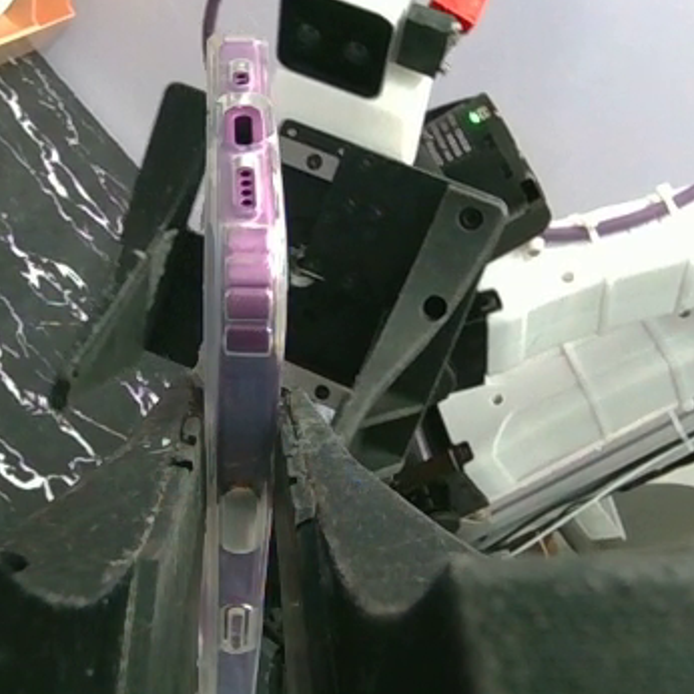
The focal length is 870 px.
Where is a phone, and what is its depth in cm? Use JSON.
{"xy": [241, 177], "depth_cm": 12.7}
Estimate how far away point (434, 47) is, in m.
0.300
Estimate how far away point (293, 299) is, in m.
0.314
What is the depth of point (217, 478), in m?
0.128
